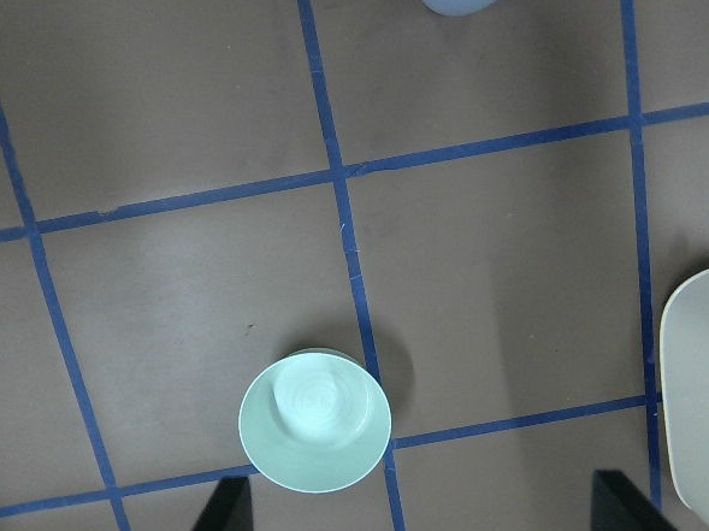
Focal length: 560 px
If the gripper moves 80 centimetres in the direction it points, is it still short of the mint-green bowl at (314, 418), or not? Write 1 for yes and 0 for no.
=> 0
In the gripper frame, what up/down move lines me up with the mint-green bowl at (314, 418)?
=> down: 9.2 centimetres
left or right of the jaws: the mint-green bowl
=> left
